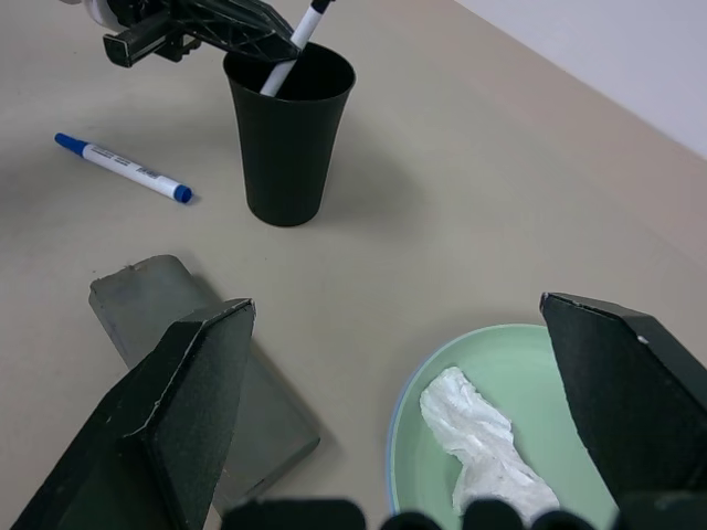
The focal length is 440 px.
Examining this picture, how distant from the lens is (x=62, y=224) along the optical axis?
0.299 metres

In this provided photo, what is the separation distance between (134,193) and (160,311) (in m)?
0.123

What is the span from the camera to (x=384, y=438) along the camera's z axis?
240mm

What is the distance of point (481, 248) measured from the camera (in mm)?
343

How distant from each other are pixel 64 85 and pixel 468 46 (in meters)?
0.462

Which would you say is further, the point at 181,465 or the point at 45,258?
the point at 45,258

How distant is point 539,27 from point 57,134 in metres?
0.587

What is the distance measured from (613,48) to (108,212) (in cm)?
59.0

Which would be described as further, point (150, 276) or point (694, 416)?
point (150, 276)

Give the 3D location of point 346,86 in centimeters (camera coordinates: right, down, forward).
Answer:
(-0.1, -11.4, 27.6)

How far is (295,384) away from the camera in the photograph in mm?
252

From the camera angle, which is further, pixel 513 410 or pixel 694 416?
pixel 513 410

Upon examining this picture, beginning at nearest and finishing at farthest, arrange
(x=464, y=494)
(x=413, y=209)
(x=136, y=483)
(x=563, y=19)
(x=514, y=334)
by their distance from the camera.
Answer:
(x=136, y=483) < (x=464, y=494) < (x=514, y=334) < (x=413, y=209) < (x=563, y=19)

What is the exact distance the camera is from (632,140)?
475mm

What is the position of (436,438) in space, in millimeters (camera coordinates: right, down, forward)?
(48, 94, 233)

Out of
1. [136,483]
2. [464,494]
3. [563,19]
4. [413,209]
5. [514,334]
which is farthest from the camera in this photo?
[563,19]

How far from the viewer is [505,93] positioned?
0.500 m

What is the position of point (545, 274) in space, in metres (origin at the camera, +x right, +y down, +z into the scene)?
(0.154, 0.007, 0.337)

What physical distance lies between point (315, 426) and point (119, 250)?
17.8 cm

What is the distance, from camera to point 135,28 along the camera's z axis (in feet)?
0.755

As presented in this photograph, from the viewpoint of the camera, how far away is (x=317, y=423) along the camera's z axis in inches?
9.42

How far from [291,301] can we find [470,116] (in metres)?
0.303

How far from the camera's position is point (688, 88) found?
0.486 meters
